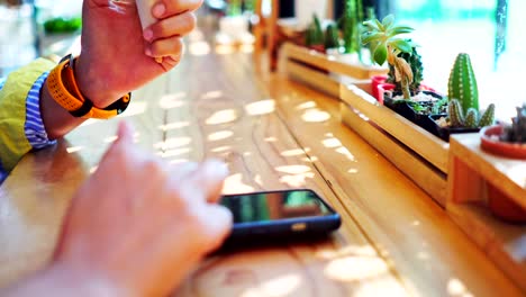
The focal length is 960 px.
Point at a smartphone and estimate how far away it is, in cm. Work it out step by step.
Position in the image: (280, 215)
Endpoints: (220, 203), (338, 215)
Apparent span = sqrt((338 - 220)^2 + (215 - 203)^2) = 119 px
Real span ≈ 8.0 cm
Distance from the camera = focal length * real span / apparent span = 960 * 8.0 / 119 = 64.5 cm
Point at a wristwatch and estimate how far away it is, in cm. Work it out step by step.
Position in the image: (74, 96)
Endpoints: (48, 75), (114, 116)
Apparent span = sqrt((114 - 48)^2 + (116 - 75)^2) = 78 px
Real span ≈ 7.2 cm
Distance from the camera = focal length * real span / apparent span = 960 * 7.2 / 78 = 88.6 cm
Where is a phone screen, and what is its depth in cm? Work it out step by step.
Position in the image: (275, 206)
Endpoints: (221, 204), (326, 205)
Apparent span = sqrt((326 - 221)^2 + (205 - 204)^2) = 105 px
Real span ≈ 7.2 cm
Distance from the camera = focal length * real span / apparent span = 960 * 7.2 / 105 = 65.8 cm
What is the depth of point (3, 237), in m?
0.668
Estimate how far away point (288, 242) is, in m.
0.640
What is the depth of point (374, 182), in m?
0.758
